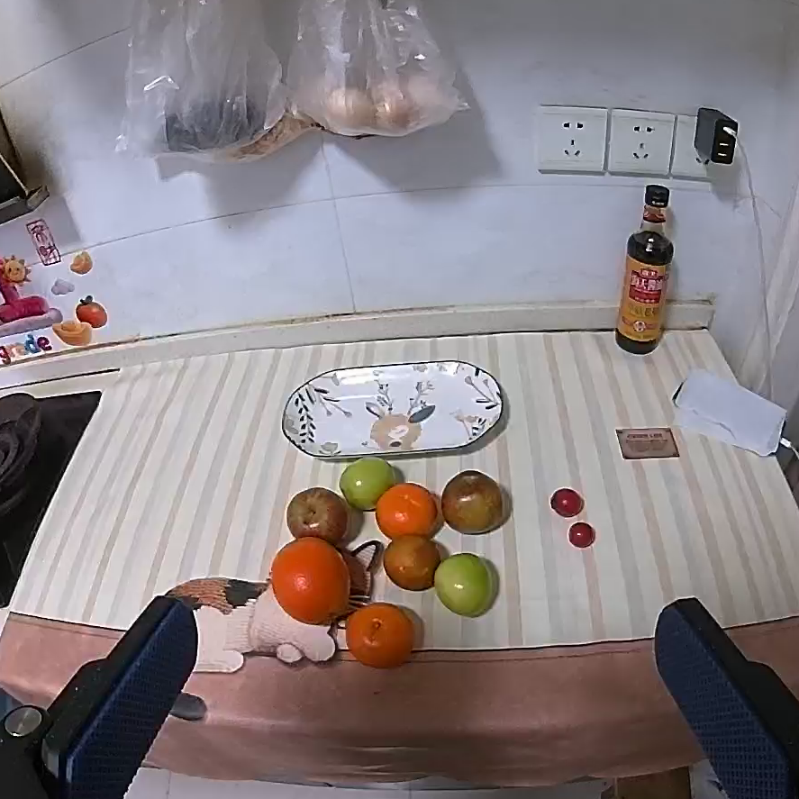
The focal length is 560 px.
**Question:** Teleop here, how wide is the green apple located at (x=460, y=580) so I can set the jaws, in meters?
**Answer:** It measures about 0.055m.

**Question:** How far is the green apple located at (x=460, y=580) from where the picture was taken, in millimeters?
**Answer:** 504mm from the camera.

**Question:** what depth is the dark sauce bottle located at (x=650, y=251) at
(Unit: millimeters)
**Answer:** Depth: 644mm.

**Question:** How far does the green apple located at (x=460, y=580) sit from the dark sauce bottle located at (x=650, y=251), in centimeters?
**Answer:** Approximately 47.1cm.

